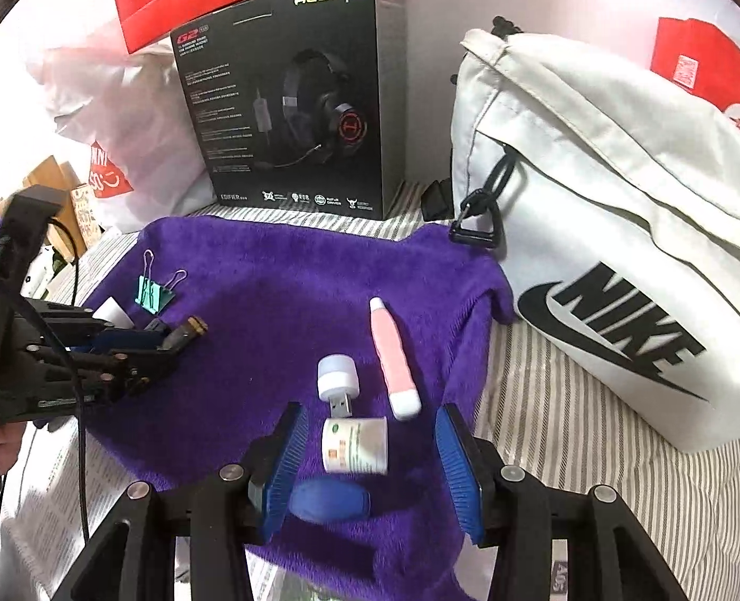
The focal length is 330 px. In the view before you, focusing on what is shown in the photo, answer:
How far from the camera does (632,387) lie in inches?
5.93

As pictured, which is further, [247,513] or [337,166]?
[337,166]

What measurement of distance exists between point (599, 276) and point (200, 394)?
255 millimetres

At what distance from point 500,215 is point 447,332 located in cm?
8.3

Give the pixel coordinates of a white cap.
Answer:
[405,404]

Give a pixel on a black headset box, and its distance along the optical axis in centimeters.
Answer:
[291, 106], 24.6 centimeters

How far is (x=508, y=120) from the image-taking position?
0.153 metres

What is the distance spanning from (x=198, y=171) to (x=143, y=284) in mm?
165

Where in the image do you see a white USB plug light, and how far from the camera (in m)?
(338, 381), 0.172 m

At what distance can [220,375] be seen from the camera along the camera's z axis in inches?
7.95

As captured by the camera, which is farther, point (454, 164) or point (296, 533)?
point (454, 164)

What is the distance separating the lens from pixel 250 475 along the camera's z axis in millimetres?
71

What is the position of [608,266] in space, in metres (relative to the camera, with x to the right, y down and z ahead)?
(0.123, -0.021, 0.135)

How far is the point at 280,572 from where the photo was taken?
122mm

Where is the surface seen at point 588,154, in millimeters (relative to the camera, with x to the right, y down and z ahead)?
(123, -86, 140)

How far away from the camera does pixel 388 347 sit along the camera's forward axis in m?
0.197

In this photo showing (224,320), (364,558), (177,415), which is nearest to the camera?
(364,558)

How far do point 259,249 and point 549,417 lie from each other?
0.255 metres

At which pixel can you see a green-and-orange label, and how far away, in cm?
[355, 444], 14.2 cm

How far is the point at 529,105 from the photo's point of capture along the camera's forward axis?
143 millimetres

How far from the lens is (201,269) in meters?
0.277

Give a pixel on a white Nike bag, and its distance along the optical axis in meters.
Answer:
(602, 222), 0.136 meters
